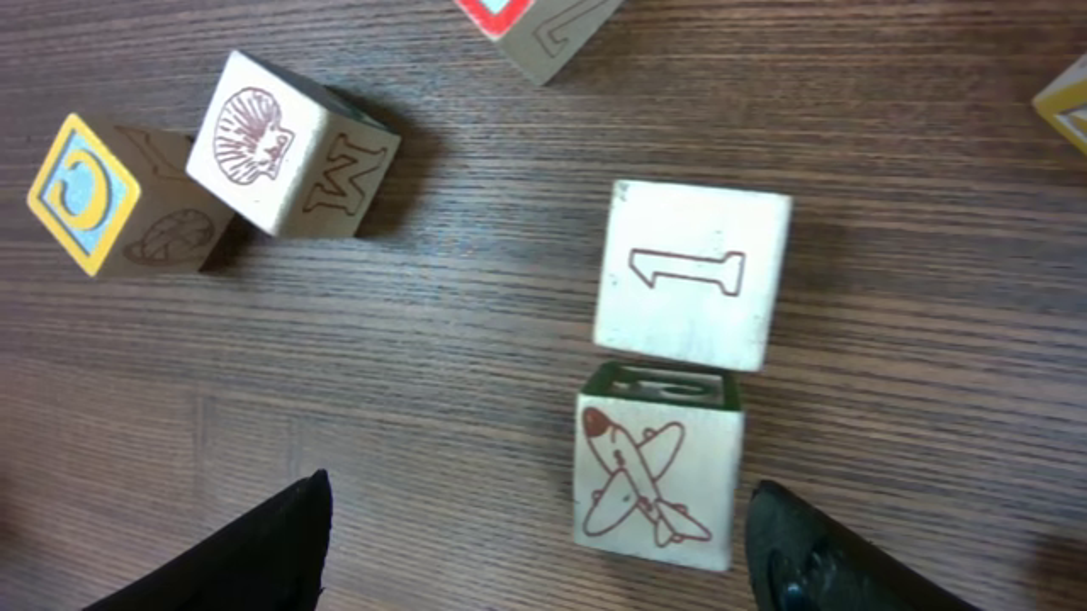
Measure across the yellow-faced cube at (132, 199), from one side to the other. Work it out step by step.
True size ≈ 4.1 cm
Opposite edges: (95, 275), (167, 131)
Apparent size = sqrt((167 - 95)^2 + (275 - 131)^2) = 161 px
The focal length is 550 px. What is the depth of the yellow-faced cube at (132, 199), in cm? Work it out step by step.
Depth = focal length * true size / apparent size = 550 * 4.1 / 161 = 14.0 cm
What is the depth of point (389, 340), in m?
0.148
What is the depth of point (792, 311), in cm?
11.8
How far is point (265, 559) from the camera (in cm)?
7.3
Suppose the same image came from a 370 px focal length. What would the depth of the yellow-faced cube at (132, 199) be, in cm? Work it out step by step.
Depth = focal length * true size / apparent size = 370 * 4.1 / 161 = 9.4 cm
